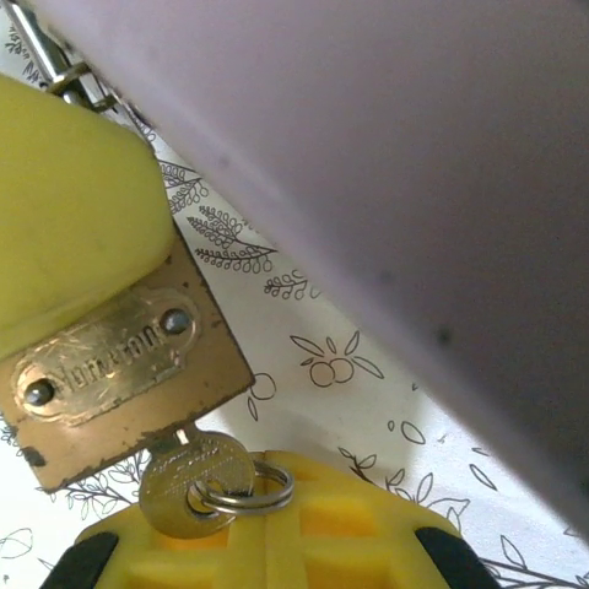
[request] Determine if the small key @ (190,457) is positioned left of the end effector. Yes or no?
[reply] yes
